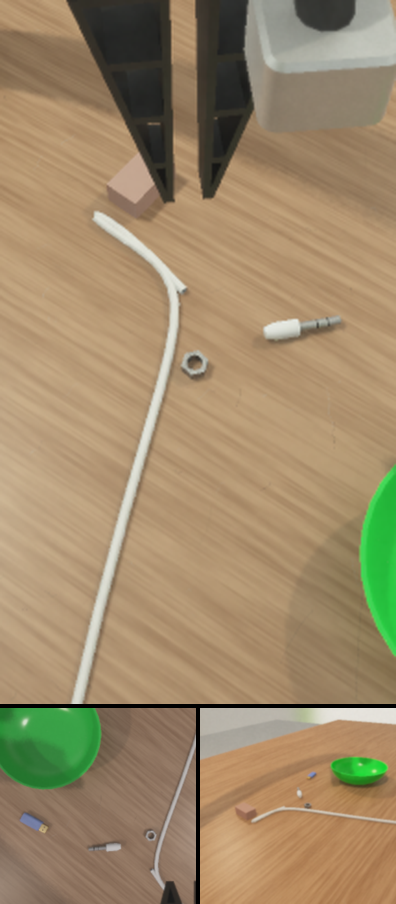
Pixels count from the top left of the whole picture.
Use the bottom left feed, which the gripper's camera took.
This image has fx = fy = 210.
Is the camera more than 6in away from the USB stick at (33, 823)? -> Yes
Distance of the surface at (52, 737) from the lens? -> The surface at (52, 737) sits about 14.4in away.
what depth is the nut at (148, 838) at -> Its depth is about 13.5in.
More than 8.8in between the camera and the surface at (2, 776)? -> Yes
